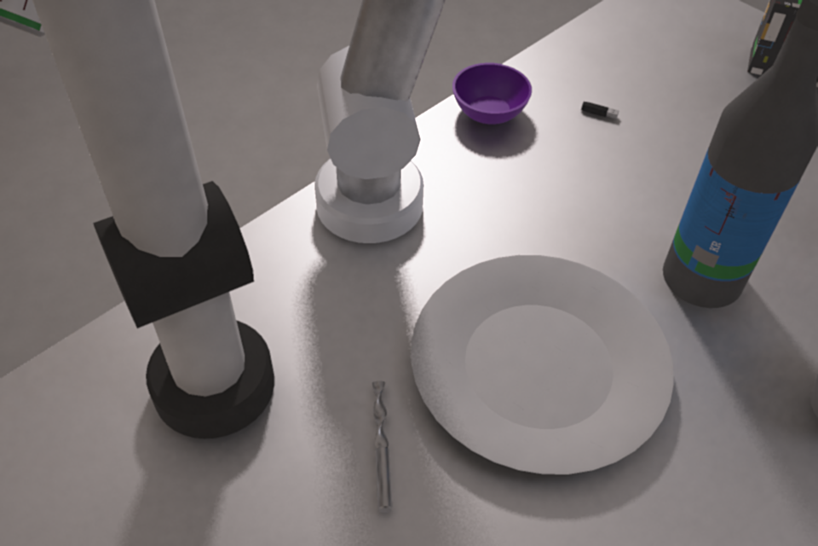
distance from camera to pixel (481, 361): 0.740 m
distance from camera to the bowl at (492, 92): 0.971 m
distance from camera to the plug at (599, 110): 0.951 m
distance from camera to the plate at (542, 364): 0.739 m
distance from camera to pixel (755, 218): 0.693 m
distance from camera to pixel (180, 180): 0.518 m
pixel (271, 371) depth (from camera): 0.702 m
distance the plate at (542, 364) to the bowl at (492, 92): 0.369 m
